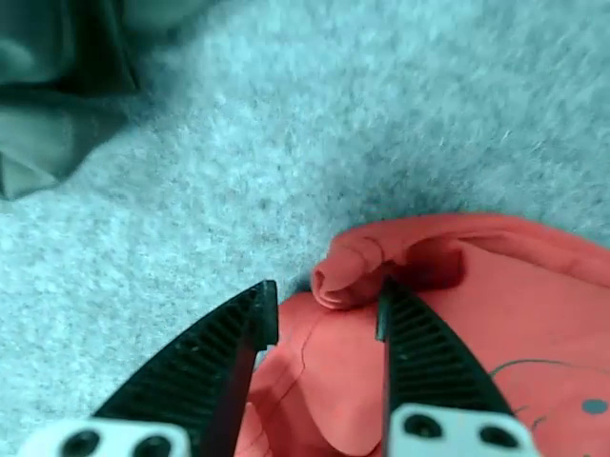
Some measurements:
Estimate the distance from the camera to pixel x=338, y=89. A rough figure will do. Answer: 13 cm
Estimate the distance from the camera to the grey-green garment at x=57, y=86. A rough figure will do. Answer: 11 cm
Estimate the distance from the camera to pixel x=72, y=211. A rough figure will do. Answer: 15 cm
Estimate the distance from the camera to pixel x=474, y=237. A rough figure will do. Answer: 14 cm
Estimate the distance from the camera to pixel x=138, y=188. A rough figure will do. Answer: 14 cm
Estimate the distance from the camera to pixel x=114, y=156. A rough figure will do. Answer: 14 cm
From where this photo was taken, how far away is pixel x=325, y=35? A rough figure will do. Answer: 12 cm
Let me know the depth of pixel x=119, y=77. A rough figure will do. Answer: 12 cm
